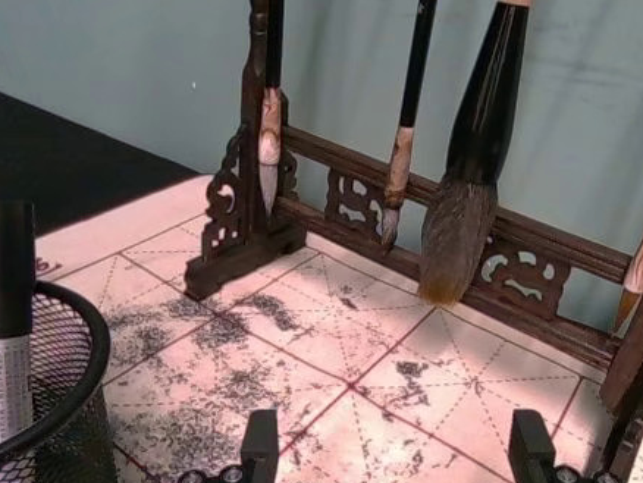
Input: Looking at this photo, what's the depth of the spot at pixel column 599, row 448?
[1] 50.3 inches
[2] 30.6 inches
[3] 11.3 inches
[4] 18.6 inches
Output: 3
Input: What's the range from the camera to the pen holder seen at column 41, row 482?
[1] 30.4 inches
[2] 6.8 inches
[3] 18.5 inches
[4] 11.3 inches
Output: 2
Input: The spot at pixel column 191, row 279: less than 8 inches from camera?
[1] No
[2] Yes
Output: 1
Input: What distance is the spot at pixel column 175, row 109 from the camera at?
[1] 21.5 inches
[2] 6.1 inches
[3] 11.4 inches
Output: 1
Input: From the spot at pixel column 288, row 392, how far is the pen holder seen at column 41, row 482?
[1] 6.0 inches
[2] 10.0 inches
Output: 1
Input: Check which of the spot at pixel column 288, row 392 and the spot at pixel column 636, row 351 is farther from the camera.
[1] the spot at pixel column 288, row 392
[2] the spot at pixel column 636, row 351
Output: 1
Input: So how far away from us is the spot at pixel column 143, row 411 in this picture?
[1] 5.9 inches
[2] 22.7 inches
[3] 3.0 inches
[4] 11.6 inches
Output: 4
